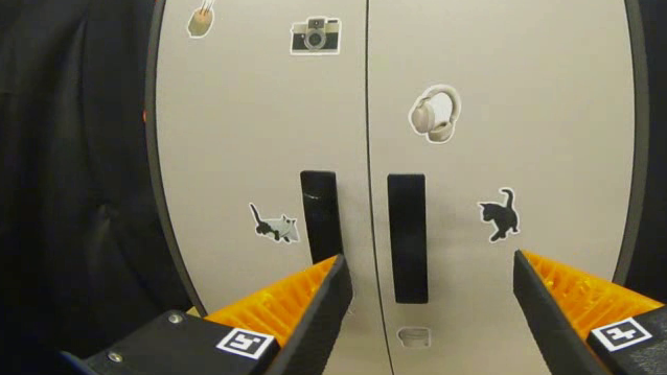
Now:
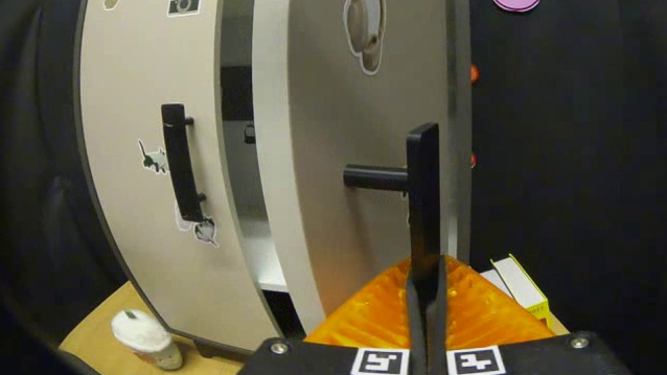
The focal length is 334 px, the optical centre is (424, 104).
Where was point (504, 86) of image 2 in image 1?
hidden
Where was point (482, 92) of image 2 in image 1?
hidden
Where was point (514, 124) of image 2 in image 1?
hidden
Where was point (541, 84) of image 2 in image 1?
hidden
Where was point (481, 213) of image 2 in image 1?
hidden
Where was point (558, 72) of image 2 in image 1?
hidden
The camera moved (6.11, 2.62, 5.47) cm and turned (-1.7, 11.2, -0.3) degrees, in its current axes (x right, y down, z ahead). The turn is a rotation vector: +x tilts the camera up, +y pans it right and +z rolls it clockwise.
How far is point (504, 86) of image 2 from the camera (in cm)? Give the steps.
Match in image 1: hidden, so can't triangulate
Depth by eye: about 41.9 cm
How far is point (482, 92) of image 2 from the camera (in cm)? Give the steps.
Match in image 1: hidden, so can't triangulate
Depth by eye: about 41.4 cm
